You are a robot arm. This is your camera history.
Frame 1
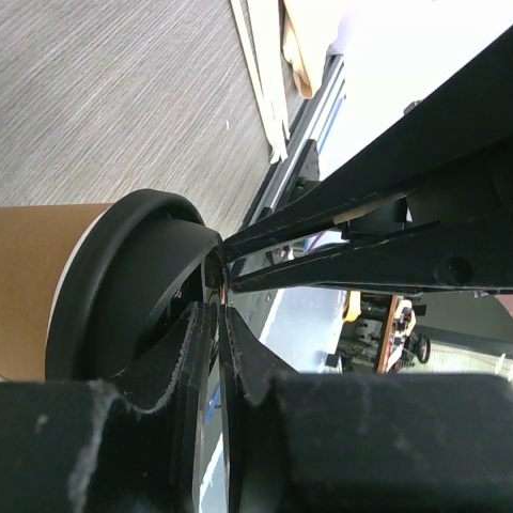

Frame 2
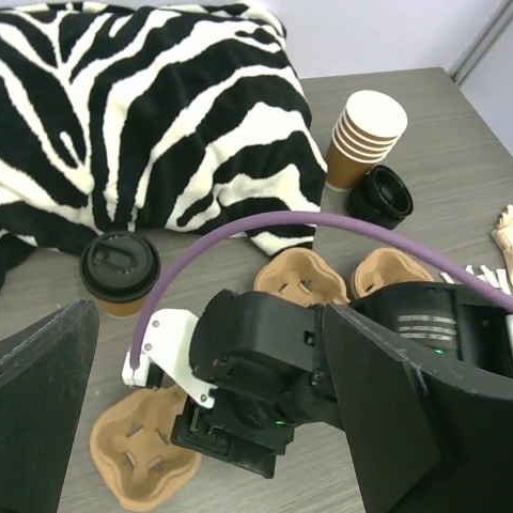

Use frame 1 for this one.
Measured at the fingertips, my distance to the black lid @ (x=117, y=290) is 4.5 cm.
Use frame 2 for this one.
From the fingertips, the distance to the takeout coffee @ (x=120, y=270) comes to 32.1 cm.
